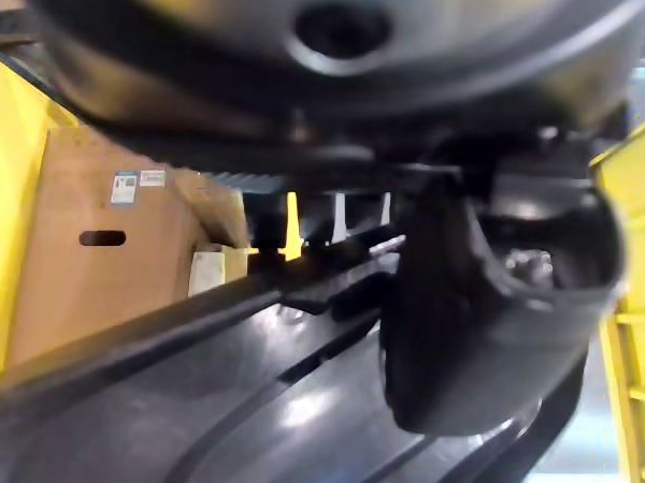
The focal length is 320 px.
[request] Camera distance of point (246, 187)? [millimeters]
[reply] Around 69 millimeters.
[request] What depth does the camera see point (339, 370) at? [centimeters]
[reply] Estimated at 10.5 centimeters.
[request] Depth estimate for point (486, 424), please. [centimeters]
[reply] It's 6.5 centimeters away.
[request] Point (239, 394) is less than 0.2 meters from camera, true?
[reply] yes
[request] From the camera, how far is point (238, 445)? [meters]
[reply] It's roughly 0.092 meters from the lens.
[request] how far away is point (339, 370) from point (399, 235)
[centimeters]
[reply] The distance is about 4.9 centimeters.
